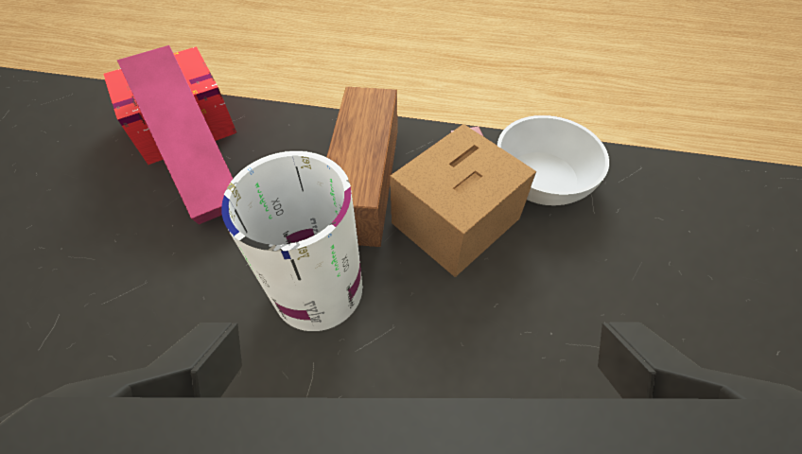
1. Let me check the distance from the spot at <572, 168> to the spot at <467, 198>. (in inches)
7.5
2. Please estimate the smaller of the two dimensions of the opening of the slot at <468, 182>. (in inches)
0.4
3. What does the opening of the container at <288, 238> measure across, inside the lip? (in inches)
3.3
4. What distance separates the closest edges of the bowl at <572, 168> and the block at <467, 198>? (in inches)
0.2
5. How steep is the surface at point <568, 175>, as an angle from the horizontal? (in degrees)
0
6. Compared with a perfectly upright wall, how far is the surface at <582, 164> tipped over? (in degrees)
37
